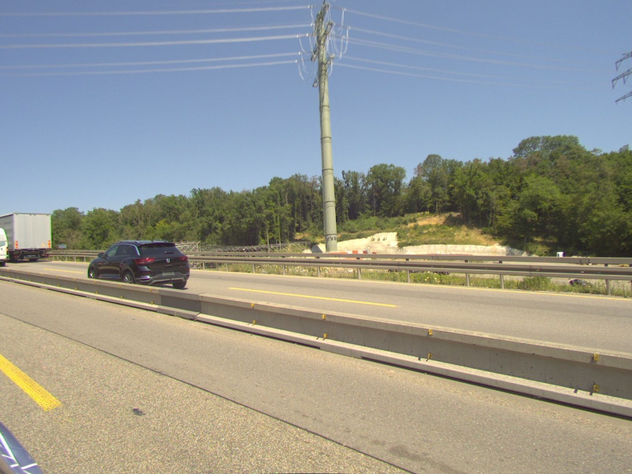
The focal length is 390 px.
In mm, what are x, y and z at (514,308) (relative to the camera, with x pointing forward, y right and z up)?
(7981, 3986, -1397)

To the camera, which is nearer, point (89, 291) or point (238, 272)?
point (89, 291)

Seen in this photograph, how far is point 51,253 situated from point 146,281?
27.0 m

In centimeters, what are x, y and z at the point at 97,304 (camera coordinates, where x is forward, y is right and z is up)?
(963, -539, -162)

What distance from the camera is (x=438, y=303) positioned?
28.6 feet

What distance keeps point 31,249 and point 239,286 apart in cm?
2571

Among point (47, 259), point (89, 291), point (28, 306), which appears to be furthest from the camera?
point (47, 259)

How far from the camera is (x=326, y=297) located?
9.99 m

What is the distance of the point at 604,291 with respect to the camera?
1016 cm

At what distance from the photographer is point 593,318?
6.92m

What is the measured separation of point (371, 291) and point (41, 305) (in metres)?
8.47

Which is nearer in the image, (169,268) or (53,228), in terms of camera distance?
(169,268)

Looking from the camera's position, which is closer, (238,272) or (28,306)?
(28,306)

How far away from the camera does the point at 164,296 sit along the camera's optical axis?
8147mm

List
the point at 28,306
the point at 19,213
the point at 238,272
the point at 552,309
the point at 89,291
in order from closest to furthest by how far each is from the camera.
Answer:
the point at 552,309 → the point at 28,306 → the point at 89,291 → the point at 238,272 → the point at 19,213

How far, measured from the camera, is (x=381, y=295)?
1012 centimetres

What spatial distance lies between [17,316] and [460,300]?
958 centimetres

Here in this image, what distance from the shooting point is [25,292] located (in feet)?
40.7

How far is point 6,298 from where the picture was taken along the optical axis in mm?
11230

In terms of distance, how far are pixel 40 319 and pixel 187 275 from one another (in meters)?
3.48

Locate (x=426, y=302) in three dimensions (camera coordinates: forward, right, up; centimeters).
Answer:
(889, 247, -143)

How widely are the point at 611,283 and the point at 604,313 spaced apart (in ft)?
10.4

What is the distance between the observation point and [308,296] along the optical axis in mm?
10222
